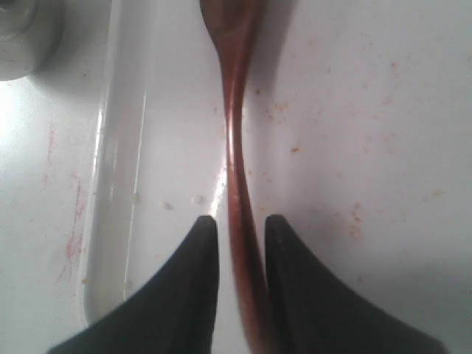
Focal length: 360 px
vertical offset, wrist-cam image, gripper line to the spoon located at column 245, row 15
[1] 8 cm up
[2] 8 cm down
[1] 8 cm up
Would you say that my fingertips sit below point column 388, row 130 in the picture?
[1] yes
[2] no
[1] yes
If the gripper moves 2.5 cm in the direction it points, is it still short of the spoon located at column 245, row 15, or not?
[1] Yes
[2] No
[1] Yes
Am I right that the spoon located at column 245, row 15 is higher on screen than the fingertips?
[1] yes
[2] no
[1] yes
